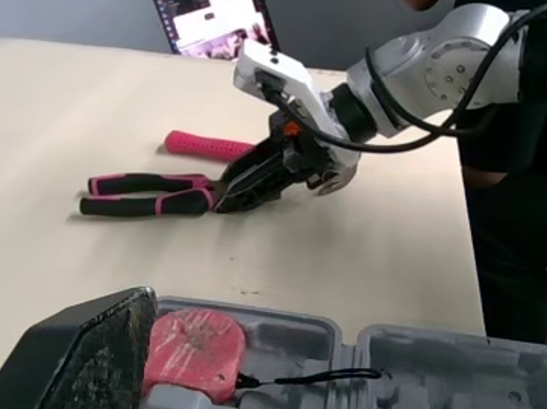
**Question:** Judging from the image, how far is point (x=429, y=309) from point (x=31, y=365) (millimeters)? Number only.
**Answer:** 332

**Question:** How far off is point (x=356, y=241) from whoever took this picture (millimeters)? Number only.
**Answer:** 433

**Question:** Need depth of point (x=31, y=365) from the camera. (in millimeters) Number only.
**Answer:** 68

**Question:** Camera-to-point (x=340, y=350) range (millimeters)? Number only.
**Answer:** 315

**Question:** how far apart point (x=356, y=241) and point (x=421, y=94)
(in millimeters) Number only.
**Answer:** 112

